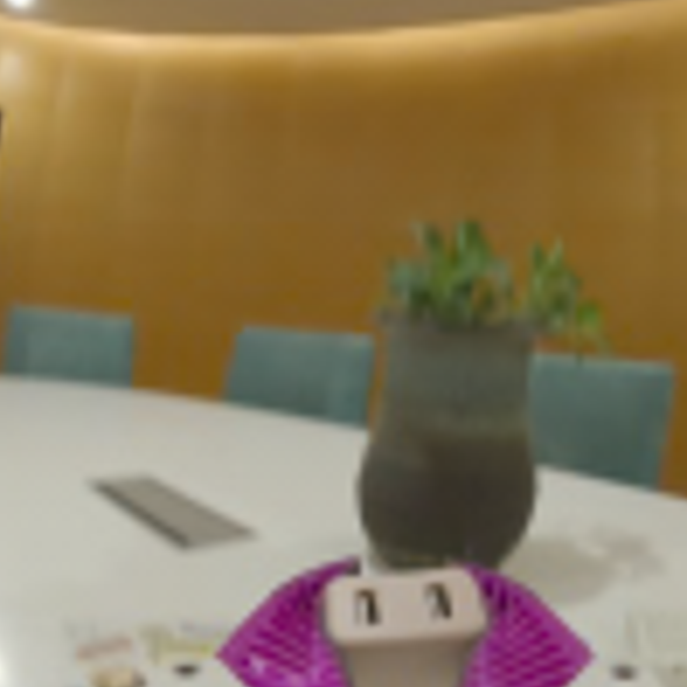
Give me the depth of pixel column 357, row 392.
1.78 m.
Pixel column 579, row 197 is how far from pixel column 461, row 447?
2.40 m.
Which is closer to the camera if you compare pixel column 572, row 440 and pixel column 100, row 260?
Pixel column 572, row 440.
